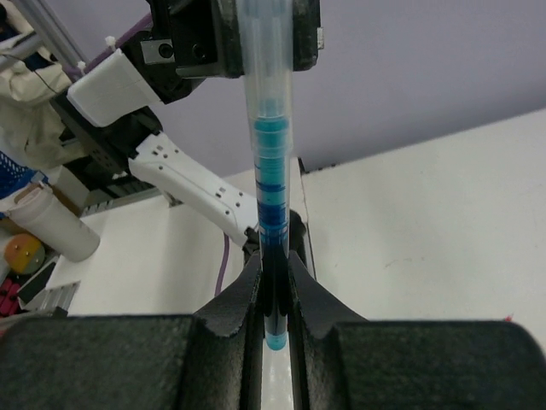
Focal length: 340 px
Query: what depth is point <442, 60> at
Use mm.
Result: approx. 614 mm
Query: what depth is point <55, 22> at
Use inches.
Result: approx. 20.6 in
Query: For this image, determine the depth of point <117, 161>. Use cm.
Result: approx. 42.1 cm
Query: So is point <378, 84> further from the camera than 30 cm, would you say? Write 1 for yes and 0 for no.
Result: 1
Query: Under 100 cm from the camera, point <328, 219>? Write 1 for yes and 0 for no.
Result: 1
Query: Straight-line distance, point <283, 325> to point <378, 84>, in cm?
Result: approx. 61.5 cm
